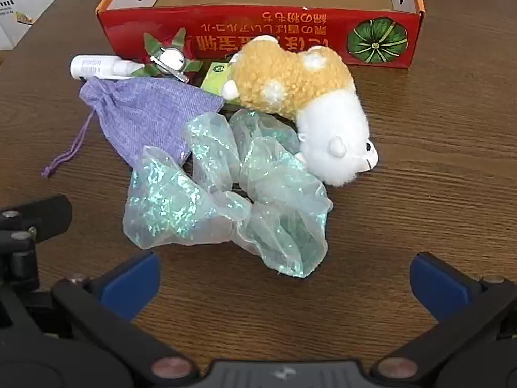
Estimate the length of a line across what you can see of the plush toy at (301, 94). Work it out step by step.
Physical size ~ 13.8 cm
Endpoints: (245, 45), (377, 160)
Apparent size = sqrt((377 - 245)**2 + (160 - 45)**2) = 175 px
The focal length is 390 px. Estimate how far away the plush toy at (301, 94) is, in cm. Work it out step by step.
Depth = focal length * physical size / apparent size = 390 * 13.8 / 175 = 30.8 cm
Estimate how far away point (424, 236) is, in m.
0.28
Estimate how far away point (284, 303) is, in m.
0.26
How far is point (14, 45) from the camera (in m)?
1.16
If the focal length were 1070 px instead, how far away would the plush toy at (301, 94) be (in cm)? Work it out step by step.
Depth = focal length * physical size / apparent size = 1070 * 13.8 / 175 = 84.4 cm
